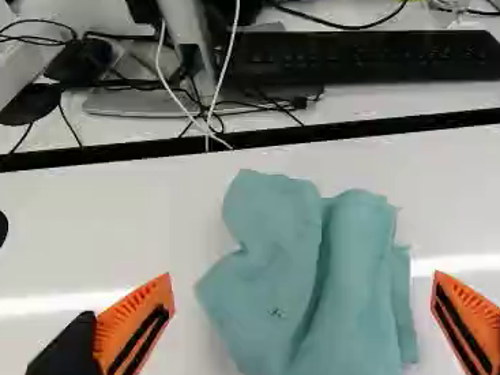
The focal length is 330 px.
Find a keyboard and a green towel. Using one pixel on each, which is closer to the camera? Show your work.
Keyboard: at (435, 55), depth: about 48.8 cm
Green towel: at (308, 306), depth: about 28.9 cm
Compare the depths: 28.9 < 48.8
Answer: green towel
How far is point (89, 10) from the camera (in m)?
0.566
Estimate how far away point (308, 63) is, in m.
0.465
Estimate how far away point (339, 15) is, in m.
0.583
